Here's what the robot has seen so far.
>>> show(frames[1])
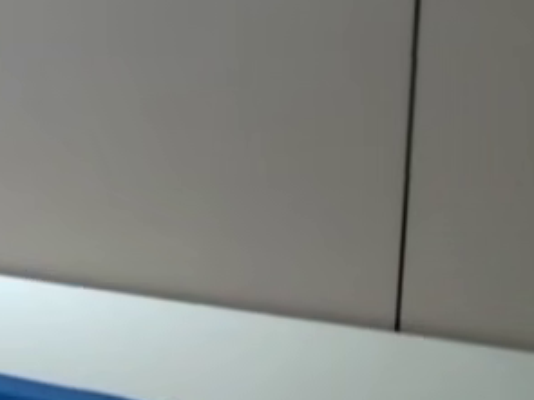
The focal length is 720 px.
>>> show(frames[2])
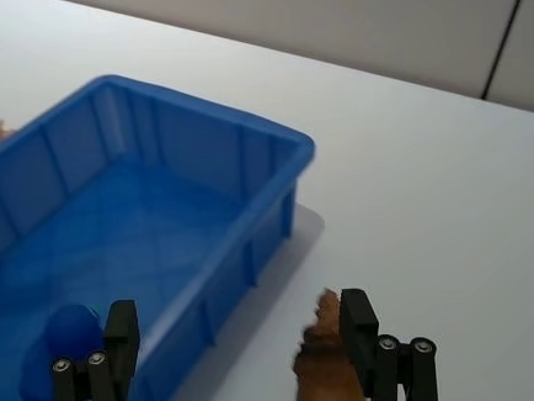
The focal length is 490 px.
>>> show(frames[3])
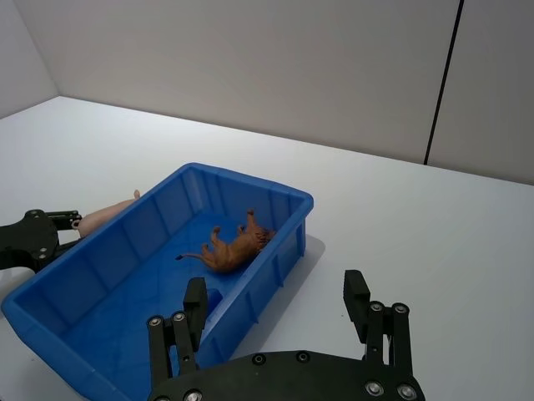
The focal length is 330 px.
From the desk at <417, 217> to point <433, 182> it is 0.080 m.
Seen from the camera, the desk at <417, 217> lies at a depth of 0.399 m.
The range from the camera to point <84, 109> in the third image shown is 0.791 m.
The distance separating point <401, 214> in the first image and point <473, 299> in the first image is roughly 0.087 m.
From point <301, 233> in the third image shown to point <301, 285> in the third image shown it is 0.053 m.
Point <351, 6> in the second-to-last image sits 0.471 m from the camera.
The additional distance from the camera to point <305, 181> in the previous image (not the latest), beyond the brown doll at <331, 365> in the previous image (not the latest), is 0.173 m.
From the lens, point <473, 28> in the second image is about 0.433 m away.
